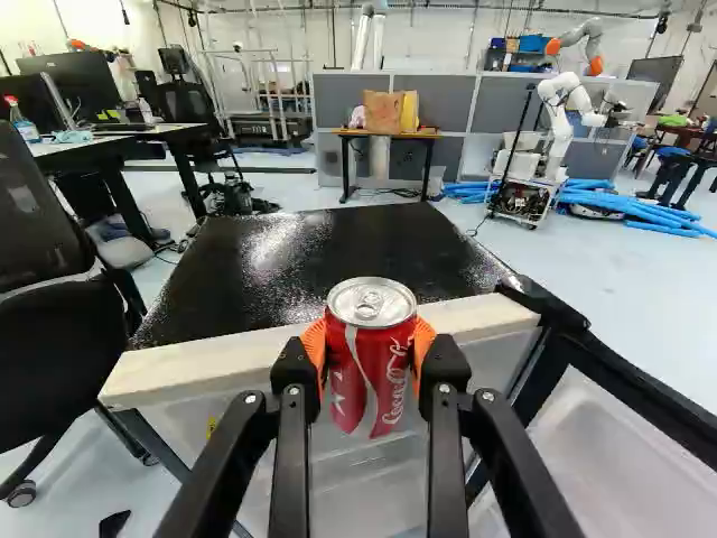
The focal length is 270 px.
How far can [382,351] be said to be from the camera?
149mm

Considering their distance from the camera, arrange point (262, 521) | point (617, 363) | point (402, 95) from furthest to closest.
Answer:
point (402, 95) > point (262, 521) > point (617, 363)

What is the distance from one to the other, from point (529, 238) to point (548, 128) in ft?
4.310

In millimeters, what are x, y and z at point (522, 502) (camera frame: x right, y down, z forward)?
(50, 72, 86)

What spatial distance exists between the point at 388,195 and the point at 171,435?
3.131 meters

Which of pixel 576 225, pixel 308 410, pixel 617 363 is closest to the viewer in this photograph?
pixel 308 410

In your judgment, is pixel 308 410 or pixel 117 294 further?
pixel 117 294

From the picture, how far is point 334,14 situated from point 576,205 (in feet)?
20.342

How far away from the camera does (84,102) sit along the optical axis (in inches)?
61.66

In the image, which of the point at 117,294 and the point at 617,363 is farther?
the point at 117,294

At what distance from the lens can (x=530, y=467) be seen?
0.093 m

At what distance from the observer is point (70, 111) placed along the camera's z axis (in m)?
1.538

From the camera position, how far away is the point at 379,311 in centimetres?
15.5

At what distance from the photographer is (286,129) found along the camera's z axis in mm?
5036

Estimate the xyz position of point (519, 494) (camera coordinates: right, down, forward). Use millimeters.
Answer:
(50, 71, 88)

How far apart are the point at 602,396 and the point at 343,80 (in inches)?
124.90

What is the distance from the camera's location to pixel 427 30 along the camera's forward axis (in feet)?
18.328

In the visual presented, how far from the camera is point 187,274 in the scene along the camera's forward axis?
34.9cm

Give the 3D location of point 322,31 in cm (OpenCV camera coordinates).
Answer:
(-98.9, -529.4, 560.6)

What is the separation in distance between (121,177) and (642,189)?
561.4cm

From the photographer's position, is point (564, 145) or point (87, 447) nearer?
point (87, 447)

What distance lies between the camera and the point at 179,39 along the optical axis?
5.773 meters

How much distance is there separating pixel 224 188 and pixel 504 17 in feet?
23.364
